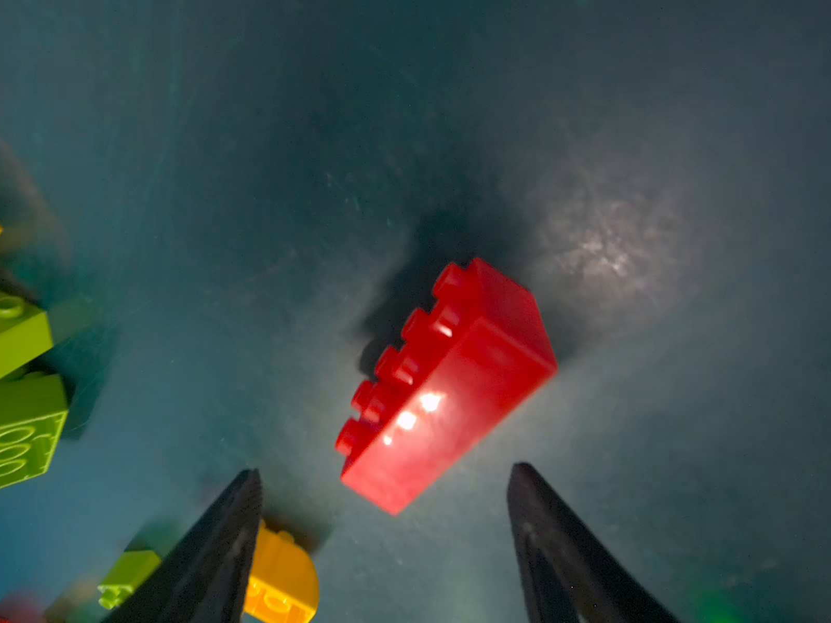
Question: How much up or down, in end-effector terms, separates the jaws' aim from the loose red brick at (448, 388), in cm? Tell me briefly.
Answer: 3.7 centimeters up in the wrist view.

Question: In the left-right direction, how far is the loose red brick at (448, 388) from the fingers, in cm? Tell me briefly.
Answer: About 1.2 centimeters right, I think.

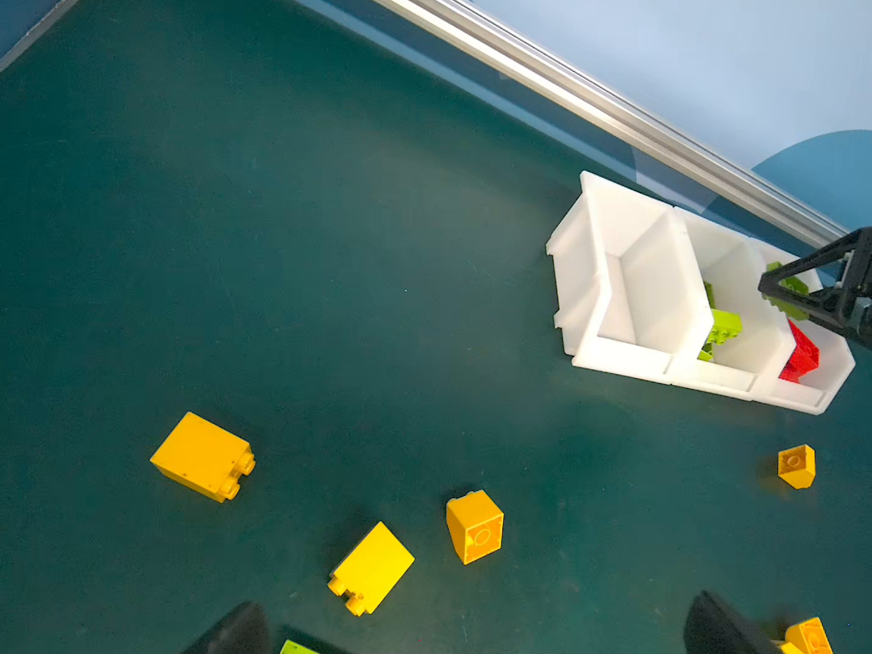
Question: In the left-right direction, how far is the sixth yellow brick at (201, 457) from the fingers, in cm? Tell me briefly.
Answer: About 15.2 centimeters left, I think.

